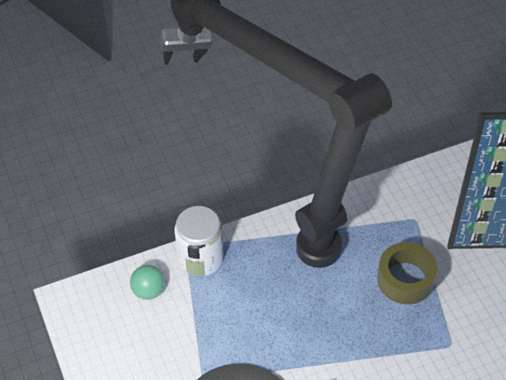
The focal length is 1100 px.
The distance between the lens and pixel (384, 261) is 2.10 m.
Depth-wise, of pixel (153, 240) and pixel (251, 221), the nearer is pixel (251, 221).
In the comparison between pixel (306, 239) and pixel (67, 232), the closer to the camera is pixel (306, 239).
